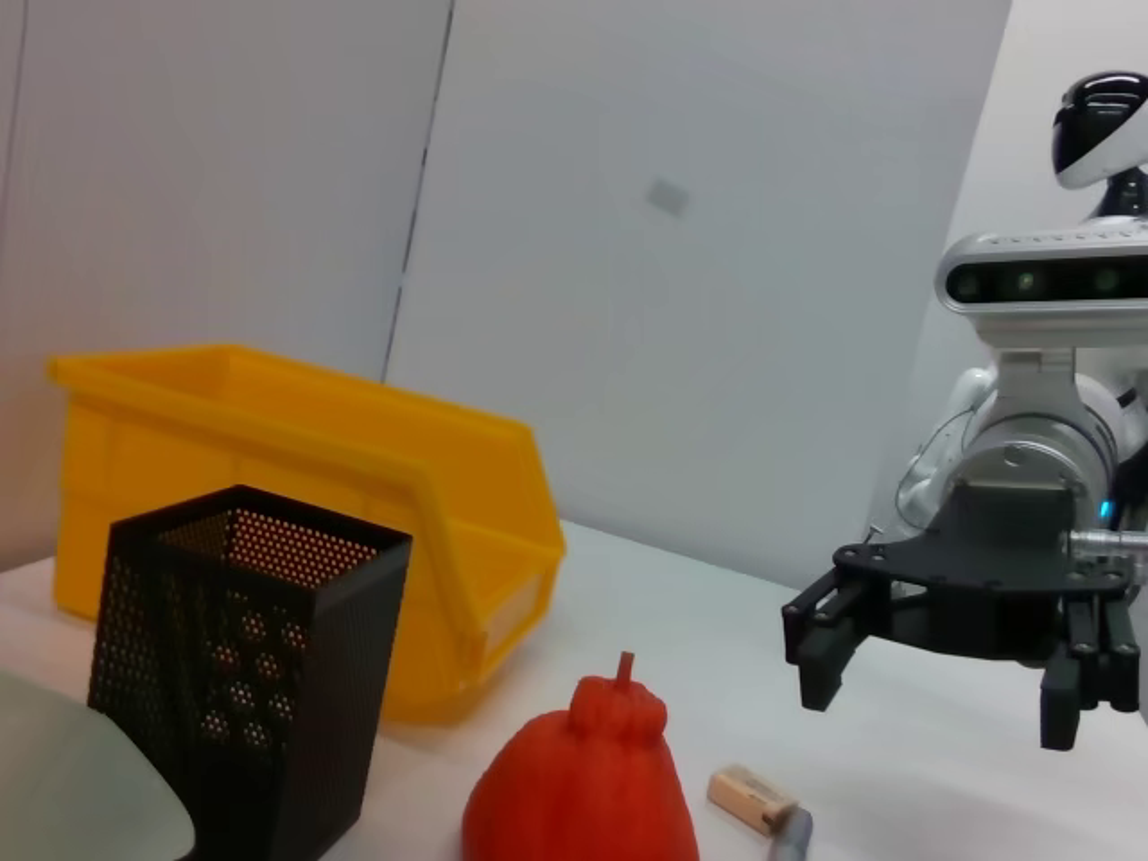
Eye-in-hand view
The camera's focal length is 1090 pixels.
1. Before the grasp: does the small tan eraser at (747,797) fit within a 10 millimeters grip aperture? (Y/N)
N.
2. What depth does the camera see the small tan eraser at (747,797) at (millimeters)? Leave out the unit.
460
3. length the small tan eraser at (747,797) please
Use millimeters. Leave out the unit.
34
